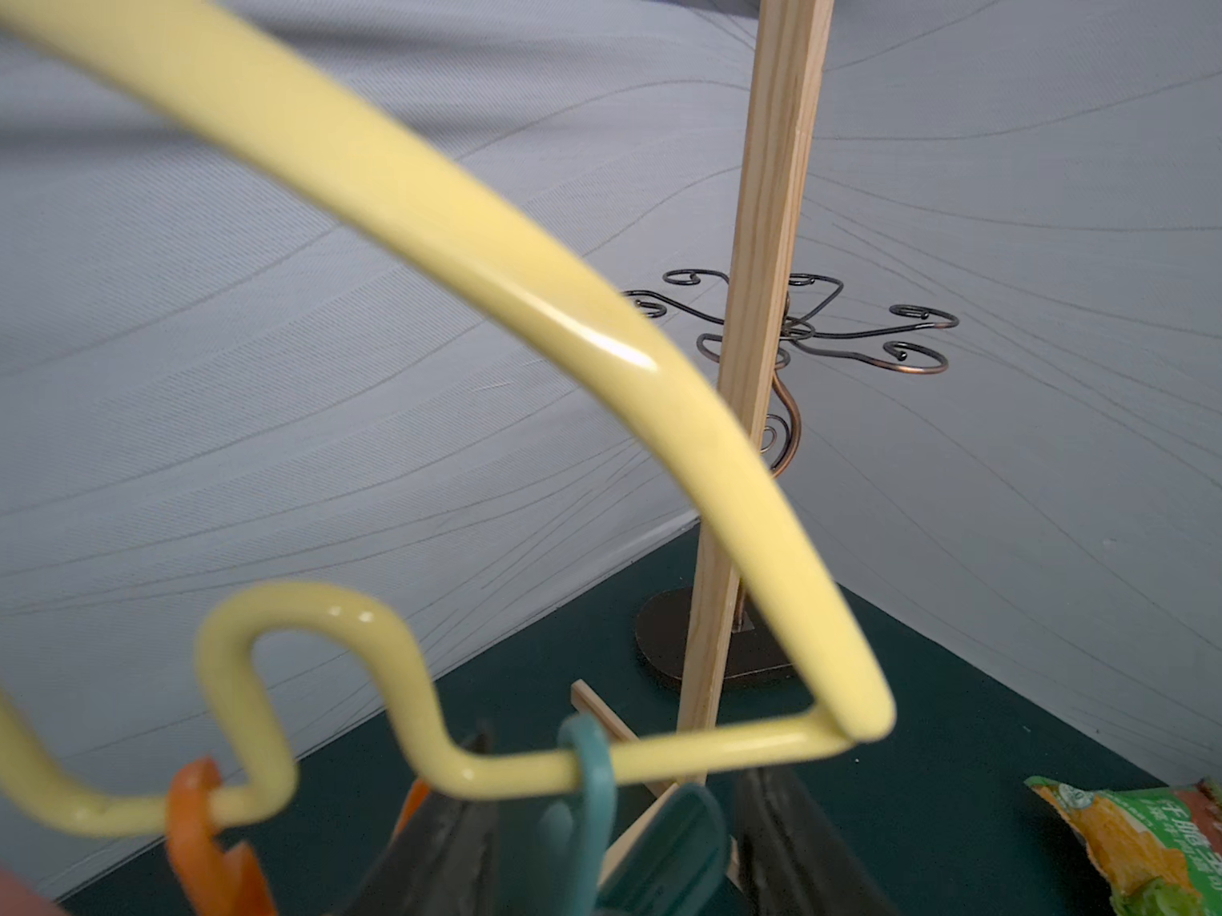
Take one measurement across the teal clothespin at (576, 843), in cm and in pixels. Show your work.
Physical size: about 1.1 cm
Edge pixels: (537, 835), (604, 850)
Size in the image = sqrt((604 - 537)^2 + (850 - 835)^2) = 69 px
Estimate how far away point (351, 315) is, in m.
0.381
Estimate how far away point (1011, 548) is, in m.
0.527
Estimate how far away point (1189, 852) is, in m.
0.362
